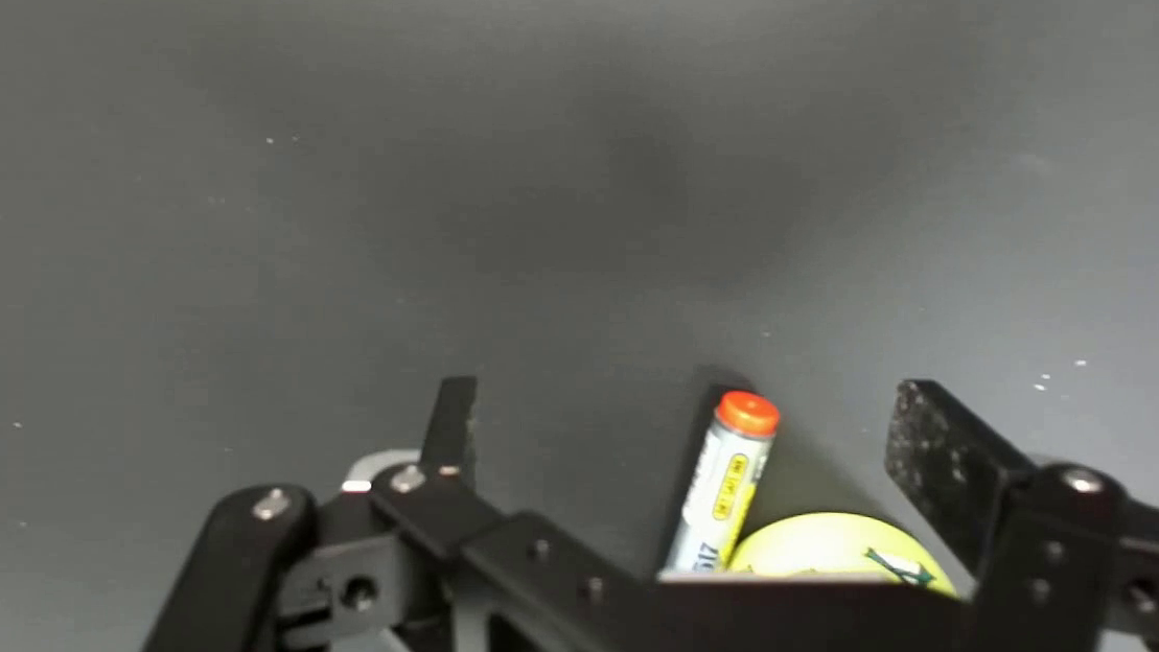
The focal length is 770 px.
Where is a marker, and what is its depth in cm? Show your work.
Location: (739, 437)
Endpoints: (692, 477), (752, 497)
Apparent size = sqrt((752 - 692)^2 + (497 - 477)^2) = 63 px
True size ≈ 1.9 cm
Distance from the camera = focal length * true size / apparent size = 770 * 1.9 / 63 = 23.2 cm
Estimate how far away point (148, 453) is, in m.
0.27
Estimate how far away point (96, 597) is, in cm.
29.8
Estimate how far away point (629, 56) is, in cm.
21.0
